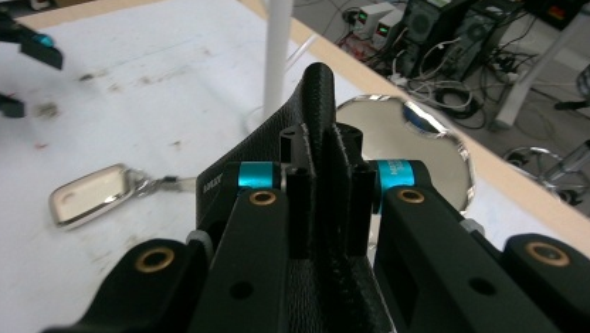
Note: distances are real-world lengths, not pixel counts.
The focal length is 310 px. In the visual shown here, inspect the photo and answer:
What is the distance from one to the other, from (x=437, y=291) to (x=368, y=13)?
5.730 ft

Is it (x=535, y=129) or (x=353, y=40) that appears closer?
(x=535, y=129)

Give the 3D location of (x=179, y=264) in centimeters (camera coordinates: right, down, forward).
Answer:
(-2.1, 1.8, 5.7)

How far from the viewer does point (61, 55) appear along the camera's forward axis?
1.057 ft

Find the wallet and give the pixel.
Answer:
[315,104]

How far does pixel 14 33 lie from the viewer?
0.990 feet

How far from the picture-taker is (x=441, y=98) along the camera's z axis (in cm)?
145.1

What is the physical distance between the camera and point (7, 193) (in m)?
0.283

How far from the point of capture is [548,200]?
362 millimetres

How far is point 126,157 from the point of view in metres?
0.320

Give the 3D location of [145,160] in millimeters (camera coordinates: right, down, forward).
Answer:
(-156, -6, 320)

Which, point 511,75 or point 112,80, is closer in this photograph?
point 112,80

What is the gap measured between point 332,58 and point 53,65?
0.365 meters

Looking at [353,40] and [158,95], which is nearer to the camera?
[158,95]

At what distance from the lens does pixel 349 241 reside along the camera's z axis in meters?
0.091

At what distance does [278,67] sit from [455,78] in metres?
1.538

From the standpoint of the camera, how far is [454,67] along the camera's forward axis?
152.4 cm

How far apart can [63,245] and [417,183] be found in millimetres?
296
